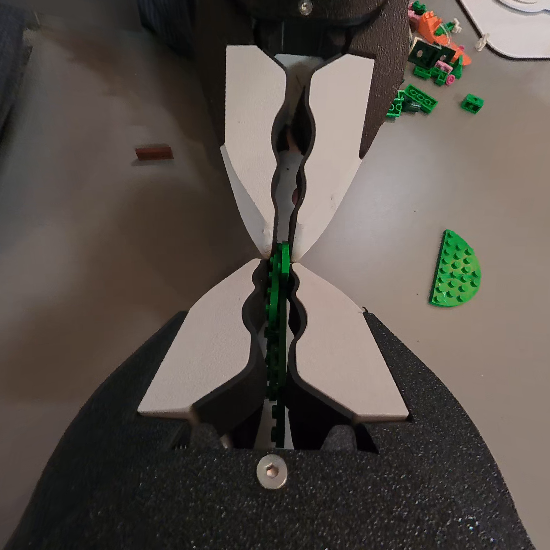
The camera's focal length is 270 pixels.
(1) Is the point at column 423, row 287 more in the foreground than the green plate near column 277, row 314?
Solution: Nope
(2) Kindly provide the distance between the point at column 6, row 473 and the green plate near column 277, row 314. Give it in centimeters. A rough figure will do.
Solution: They're about 15 cm apart.
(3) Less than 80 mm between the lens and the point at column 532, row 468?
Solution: Nope
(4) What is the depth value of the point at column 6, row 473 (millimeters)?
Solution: I'd estimate 124 mm.
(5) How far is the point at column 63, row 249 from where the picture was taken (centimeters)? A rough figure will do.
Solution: Roughly 17 cm.
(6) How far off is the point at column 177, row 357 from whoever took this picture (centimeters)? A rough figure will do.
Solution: I'd say 8 cm.
